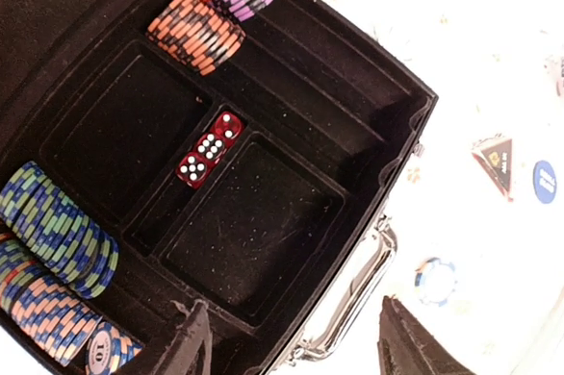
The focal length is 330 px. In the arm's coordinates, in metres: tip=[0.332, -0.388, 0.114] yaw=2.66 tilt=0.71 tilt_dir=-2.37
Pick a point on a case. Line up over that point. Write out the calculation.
Case: at (229, 263)
Where the gripper would land: (252, 270)
Offset right in the image ≈ -0.013 m
Offset up in the image ≈ 0.004 m
Image right, in the arm's axes = (cos(yaw), sin(yaw)) = (cos(2.66), sin(2.66)) = (-0.886, 0.463)
Image up, in the arm's axes = (-sin(yaw), cos(yaw)) = (-0.463, -0.886)
Move = offset right * image right + offset up * image up = -0.013 * (-0.886, 0.463) + 0.004 * (-0.463, -0.886) = (0.010, -0.010) m
New position = tip + move = (0.332, -0.388) + (0.010, -0.010) = (0.342, -0.398) m
Distance to move = sqrt(0.010^2 + (-0.010)^2) = 0.014 m
Lined up before moving (within 0.02 m)? 0.014 < 0.02, so yes
